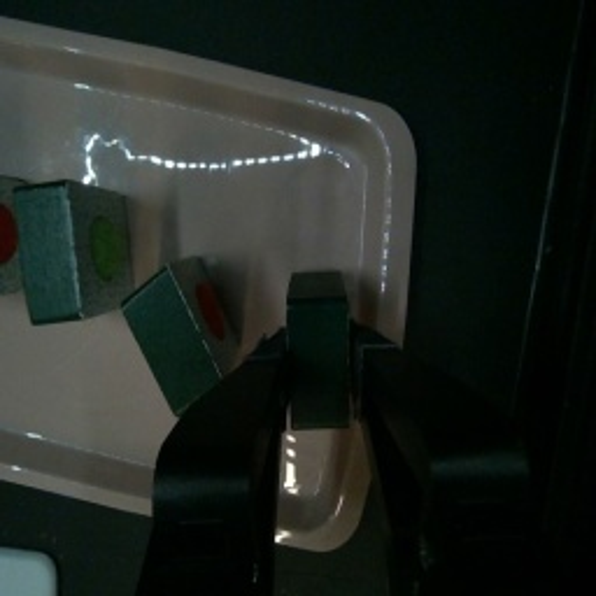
**Question:** What's the range from the camera to the pink tray at pixel (210,152)? (Unit: centimeters) A rough figure will do. Answer in JSON.
**Answer:** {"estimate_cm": 16}

**Question:** Say whether pixel (494,401) is located less than 40 centimetres from the camera that shot this. Answer in JSON.
**Answer:** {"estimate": true}

**Question:** What's the spatial distance between pixel (66,306) and the pink tray at pixel (210,152)? (Unit: centimeters) A rough figure will do. Answer in JSON.
**Answer:** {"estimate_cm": 8}

**Question:** How far is pixel (264,36) from me, looking through this camera? (Unit: centimeters) A rough figure will do. Answer in JSON.
**Answer:** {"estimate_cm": 16}

**Question:** Depth reading at pixel (438,508)? (Unit: centimeters) A rough figure will do. Answer in JSON.
**Answer:** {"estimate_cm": 7}

